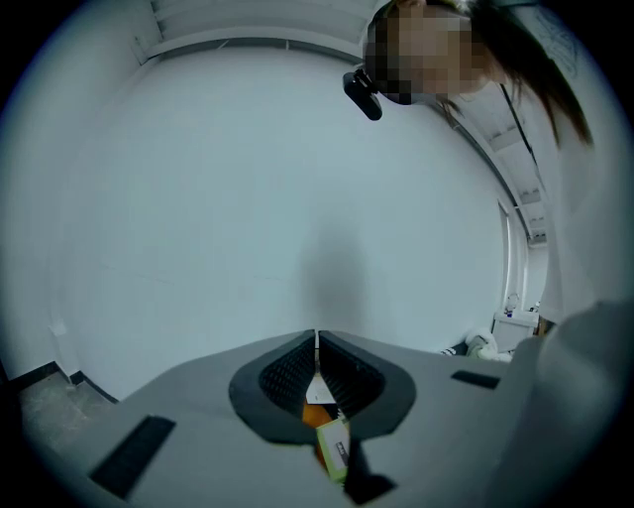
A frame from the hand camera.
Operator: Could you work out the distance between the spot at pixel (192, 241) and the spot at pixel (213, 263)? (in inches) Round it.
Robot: They're about 4 in apart.
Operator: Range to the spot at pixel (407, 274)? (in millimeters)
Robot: About 621 mm.
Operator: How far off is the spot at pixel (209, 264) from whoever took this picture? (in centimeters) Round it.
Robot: Roughly 44 cm.
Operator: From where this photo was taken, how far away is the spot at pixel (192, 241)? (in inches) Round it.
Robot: It's about 17 in away.
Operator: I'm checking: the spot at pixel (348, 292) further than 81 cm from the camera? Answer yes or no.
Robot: No.
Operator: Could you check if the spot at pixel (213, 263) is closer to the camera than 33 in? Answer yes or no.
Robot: Yes.
